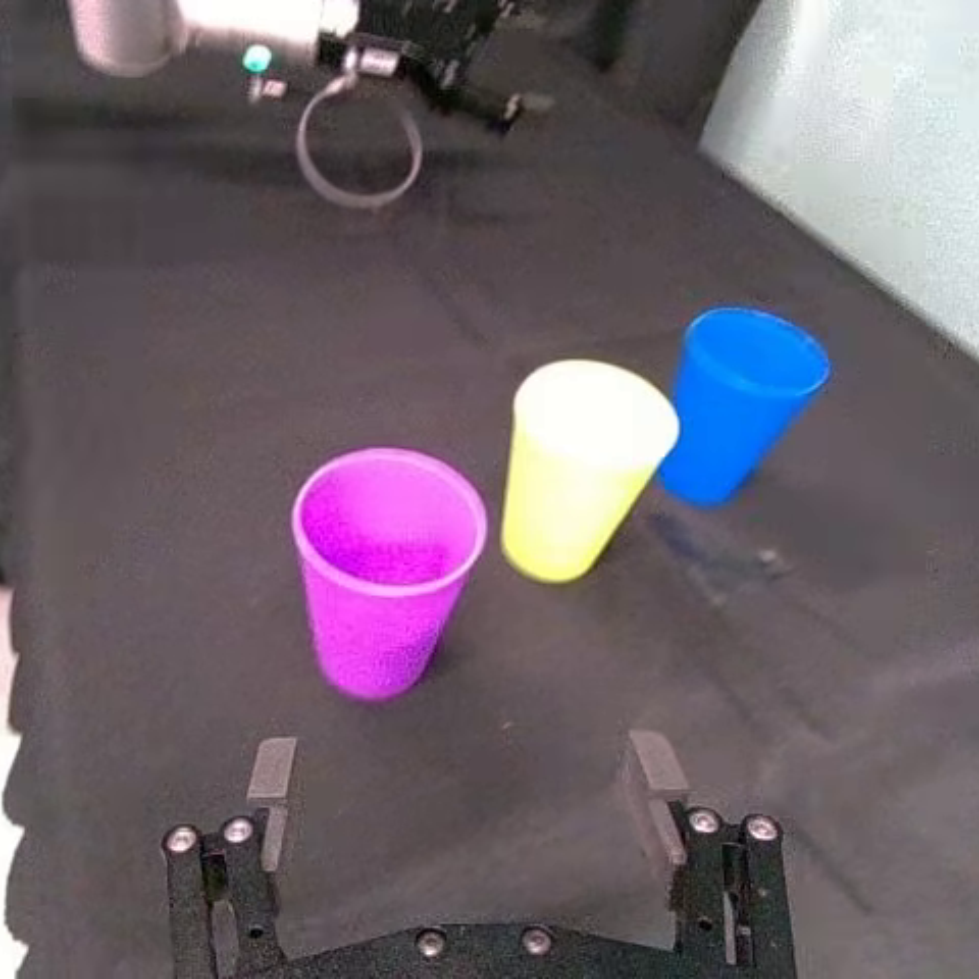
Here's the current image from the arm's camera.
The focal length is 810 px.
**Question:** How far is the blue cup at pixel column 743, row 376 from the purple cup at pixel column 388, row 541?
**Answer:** 21.7 cm

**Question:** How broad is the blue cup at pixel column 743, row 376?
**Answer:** 5.4 cm

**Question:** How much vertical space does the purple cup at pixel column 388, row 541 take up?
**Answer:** 8.6 cm

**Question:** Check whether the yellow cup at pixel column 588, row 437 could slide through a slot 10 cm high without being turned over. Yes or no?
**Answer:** yes

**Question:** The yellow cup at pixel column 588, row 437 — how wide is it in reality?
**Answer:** 5.6 cm

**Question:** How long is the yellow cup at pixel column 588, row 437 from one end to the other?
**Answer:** 9.6 cm

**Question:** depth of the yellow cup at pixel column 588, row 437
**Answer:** 33.0 cm

